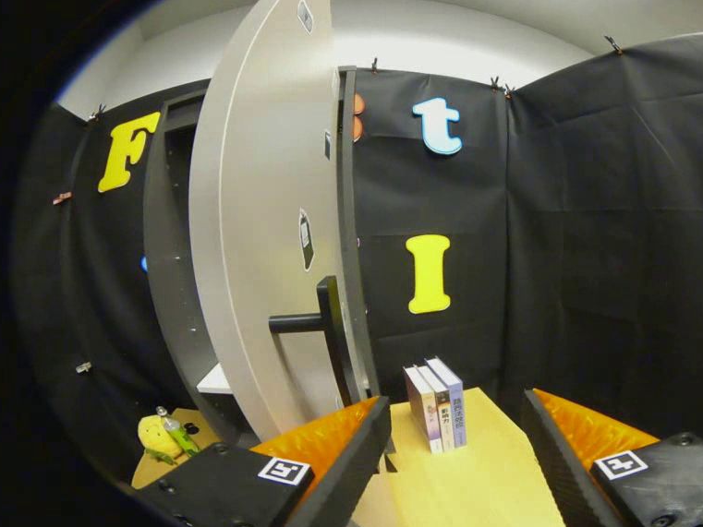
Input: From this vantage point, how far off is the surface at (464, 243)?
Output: 0.924 m.
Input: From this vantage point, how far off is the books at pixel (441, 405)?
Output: 0.545 m.
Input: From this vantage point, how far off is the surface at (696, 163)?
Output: 0.280 m.
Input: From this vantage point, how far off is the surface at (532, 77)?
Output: 0.879 m.
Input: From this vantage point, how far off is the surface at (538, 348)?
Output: 0.813 m.
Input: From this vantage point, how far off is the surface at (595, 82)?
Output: 0.497 m.
